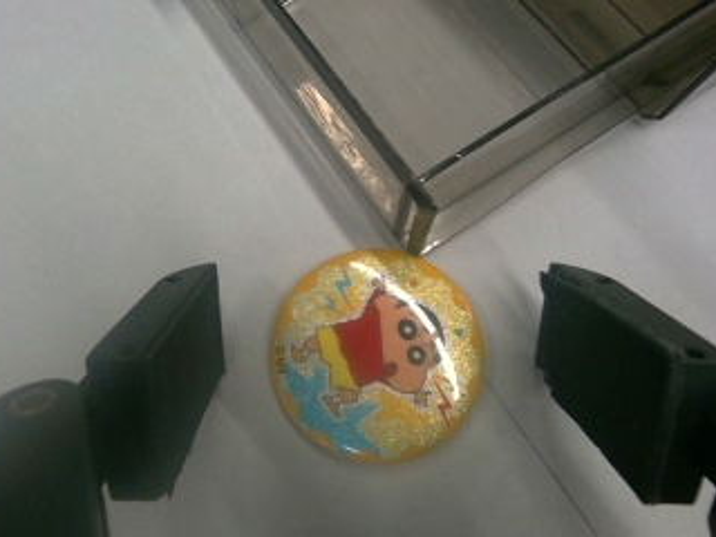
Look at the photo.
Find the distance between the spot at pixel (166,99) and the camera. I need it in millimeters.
121 millimeters
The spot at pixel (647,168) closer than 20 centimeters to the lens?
yes
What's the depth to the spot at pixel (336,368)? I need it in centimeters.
9.7 centimeters
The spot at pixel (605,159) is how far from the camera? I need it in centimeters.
12.0 centimeters
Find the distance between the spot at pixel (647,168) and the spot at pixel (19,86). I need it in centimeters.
15.9 centimeters
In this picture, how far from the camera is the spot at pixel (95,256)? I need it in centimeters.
10.9 centimeters
